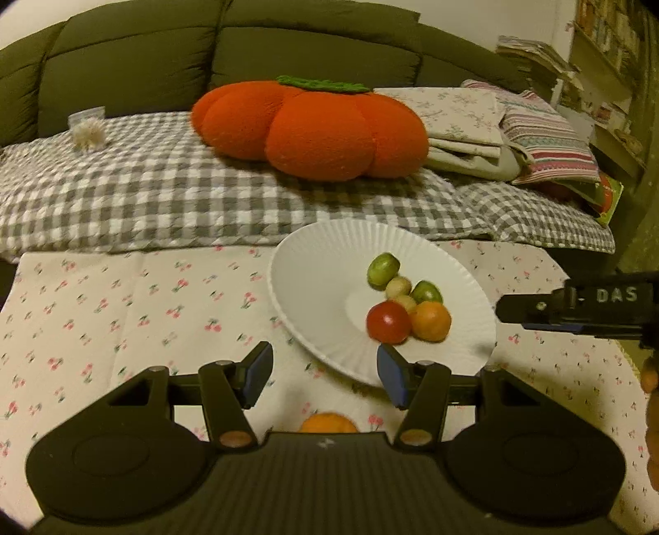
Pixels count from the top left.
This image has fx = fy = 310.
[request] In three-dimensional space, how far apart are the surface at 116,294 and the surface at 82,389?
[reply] 10.7cm
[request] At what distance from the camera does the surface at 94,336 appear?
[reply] 20.7cm
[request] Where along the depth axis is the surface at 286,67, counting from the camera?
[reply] 65.7cm
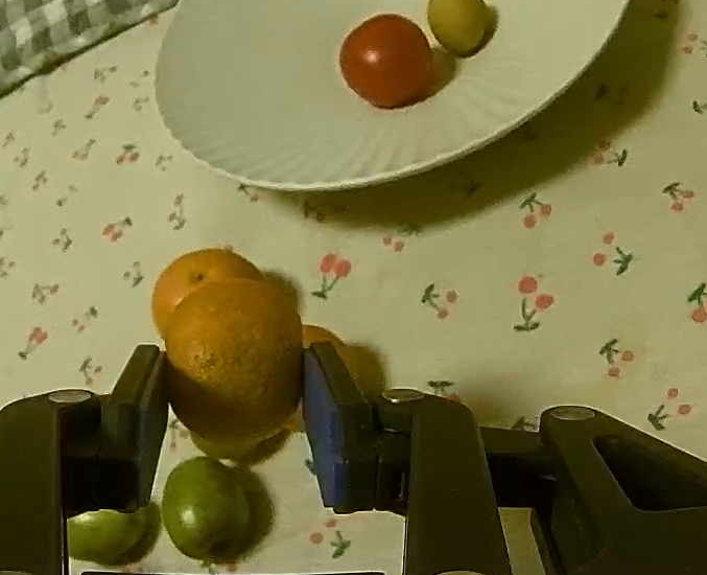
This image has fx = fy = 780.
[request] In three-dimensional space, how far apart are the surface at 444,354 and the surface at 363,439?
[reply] 14.3cm
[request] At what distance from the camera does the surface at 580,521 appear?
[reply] 7.7cm
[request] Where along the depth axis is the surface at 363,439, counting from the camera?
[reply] 10.3cm
